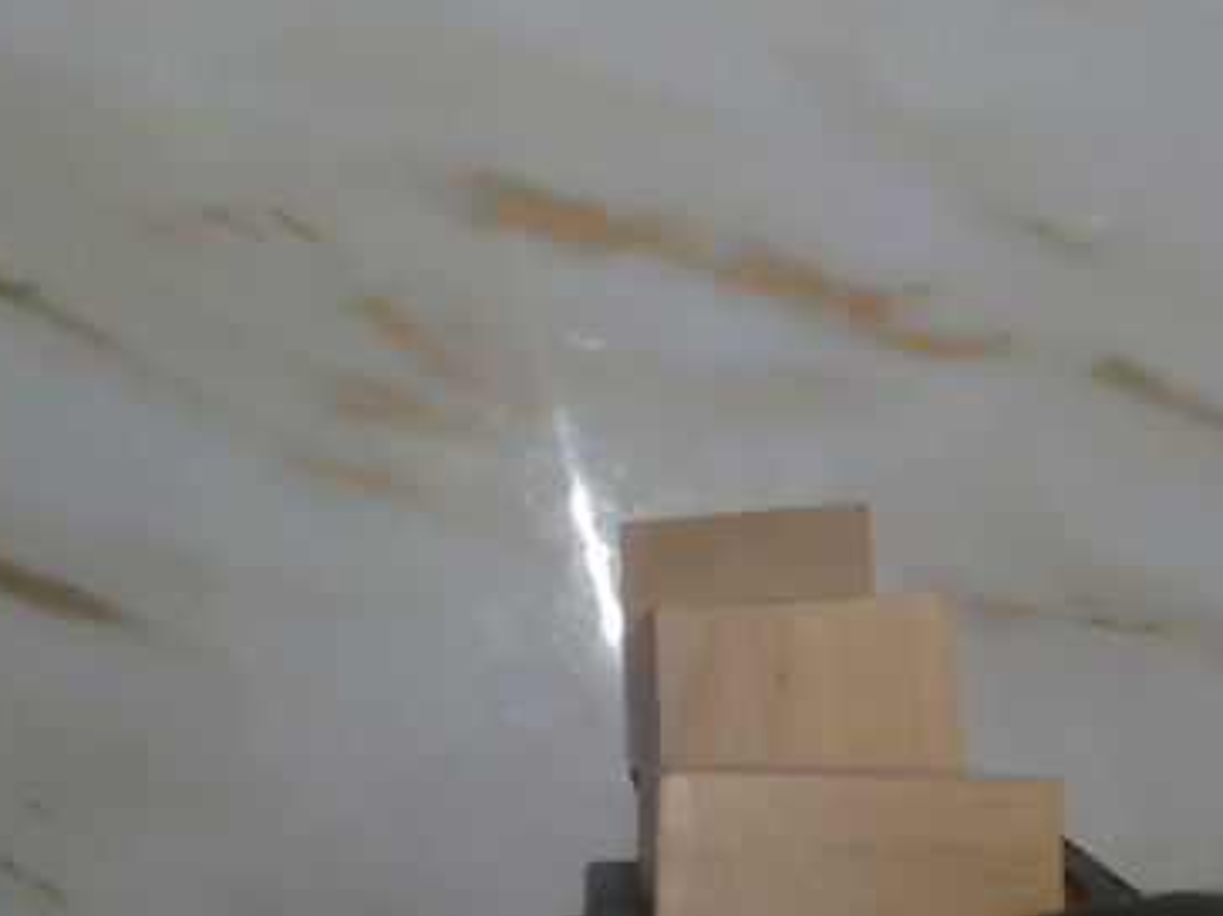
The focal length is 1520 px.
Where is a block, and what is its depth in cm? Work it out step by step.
Position in the image: (796, 681)
Opposite edges: (645, 683), (955, 683)
Size in pixels = 955 - 645 = 310 px
Real size ~ 4.9 cm
Depth = focal length * real size / size in pixels = 1520 * 4.9 / 310 = 24.0 cm
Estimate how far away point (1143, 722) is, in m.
0.336
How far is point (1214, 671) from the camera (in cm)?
33.7
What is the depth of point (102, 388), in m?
0.357
